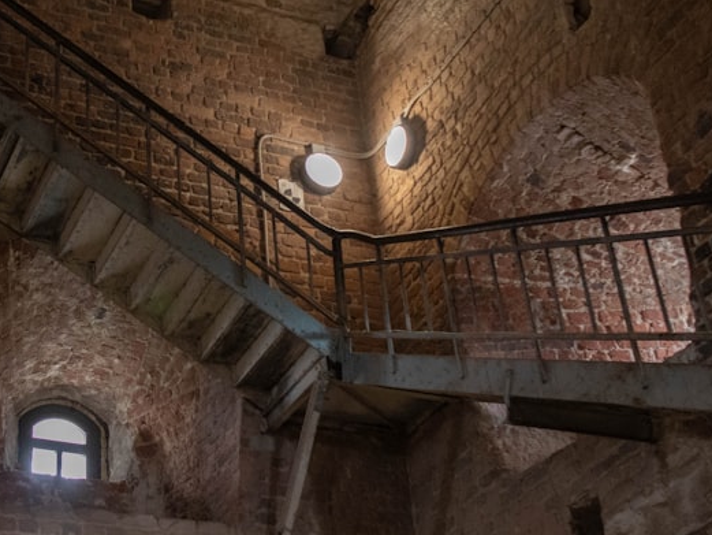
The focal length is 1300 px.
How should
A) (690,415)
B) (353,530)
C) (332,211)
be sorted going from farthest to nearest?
(332,211), (353,530), (690,415)

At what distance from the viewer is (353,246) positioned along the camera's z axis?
10.7 m

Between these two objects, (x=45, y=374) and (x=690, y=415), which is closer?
(x=690, y=415)

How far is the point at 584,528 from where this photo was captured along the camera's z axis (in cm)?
822

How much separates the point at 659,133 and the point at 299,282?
3.25 m

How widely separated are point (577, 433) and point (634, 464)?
527mm

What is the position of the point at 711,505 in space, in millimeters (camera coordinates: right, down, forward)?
(1900, 1275, 7215)

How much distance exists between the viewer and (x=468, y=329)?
945 cm

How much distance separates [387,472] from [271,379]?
1.22 m

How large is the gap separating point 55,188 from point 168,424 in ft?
8.37

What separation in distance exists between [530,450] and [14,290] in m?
3.99

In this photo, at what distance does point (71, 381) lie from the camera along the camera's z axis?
35.0ft

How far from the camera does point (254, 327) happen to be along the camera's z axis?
29.0 ft

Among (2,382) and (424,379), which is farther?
(2,382)

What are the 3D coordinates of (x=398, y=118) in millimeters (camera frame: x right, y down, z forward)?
(365, -1298, 11338)

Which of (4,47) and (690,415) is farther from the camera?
(4,47)

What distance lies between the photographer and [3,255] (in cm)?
930

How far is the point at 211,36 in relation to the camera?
1147 cm

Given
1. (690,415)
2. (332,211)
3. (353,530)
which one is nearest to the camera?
(690,415)

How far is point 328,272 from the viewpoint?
34.6 ft

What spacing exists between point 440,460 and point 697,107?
3.17 meters

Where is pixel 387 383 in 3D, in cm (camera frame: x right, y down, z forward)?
(18, 69, 782)

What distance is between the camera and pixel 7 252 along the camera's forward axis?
9283 millimetres
